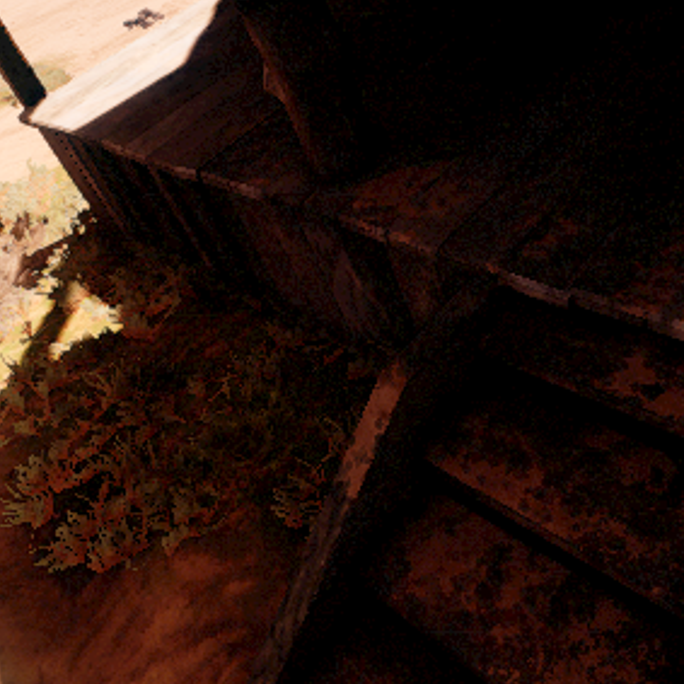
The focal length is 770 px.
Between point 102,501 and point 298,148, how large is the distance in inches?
74.1

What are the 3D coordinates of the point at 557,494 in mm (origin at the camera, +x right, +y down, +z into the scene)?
(598, 414, 2131)

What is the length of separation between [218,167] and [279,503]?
1.52 meters

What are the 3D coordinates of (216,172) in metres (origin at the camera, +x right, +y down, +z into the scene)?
(-0.56, -0.77, 3.48)

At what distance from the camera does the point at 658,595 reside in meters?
1.85

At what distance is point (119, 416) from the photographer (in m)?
4.12

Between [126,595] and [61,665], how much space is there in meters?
0.34

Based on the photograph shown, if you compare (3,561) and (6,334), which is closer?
(3,561)

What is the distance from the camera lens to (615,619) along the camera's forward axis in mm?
2029

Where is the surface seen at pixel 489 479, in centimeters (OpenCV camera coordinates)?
(43, 39, 224)

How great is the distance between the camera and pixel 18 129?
8136 millimetres

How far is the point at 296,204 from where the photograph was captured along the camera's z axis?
121 inches

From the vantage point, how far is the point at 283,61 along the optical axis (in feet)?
8.84

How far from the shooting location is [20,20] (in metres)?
11.8

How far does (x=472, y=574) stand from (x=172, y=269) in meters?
3.06

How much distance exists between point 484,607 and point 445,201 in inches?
53.2

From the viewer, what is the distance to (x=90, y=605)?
3331mm

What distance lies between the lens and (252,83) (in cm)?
413

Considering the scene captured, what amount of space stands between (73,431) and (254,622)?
169 cm
